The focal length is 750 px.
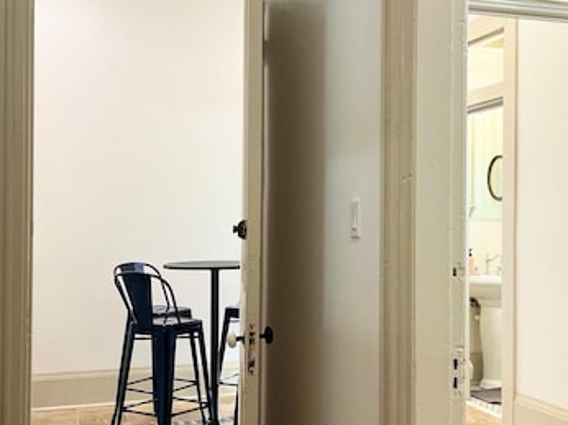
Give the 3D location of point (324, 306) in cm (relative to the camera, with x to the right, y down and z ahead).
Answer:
(13, 30, 239)

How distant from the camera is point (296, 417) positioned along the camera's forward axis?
269 cm

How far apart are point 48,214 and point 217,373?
1.88 m

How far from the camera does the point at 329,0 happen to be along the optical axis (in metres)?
2.40

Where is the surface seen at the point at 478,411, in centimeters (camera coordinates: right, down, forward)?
(125, 128, 473)

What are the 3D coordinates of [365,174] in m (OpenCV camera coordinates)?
(0.22, -0.10, 2.04)

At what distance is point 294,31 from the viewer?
2.77 m

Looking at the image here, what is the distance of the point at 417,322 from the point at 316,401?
0.82 m

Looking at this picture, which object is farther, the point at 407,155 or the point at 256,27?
the point at 256,27

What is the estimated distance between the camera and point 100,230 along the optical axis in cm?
525

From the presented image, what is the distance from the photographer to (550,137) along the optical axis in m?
4.02

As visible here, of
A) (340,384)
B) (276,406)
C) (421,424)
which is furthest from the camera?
(276,406)

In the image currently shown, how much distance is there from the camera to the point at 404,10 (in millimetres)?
1808

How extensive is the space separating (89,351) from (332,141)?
3.44m

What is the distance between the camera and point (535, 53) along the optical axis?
413 centimetres

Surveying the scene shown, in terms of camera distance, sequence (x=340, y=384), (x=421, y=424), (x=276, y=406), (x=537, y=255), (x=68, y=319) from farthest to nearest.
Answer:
(x=68, y=319)
(x=537, y=255)
(x=276, y=406)
(x=340, y=384)
(x=421, y=424)

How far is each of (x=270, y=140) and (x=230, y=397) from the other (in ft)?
9.30

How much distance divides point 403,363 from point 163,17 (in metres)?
4.15

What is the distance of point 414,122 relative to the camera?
1.79 metres

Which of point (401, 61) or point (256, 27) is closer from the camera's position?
point (401, 61)

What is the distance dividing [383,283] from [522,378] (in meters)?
2.66

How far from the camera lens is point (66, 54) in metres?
5.18

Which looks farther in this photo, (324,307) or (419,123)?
(324,307)
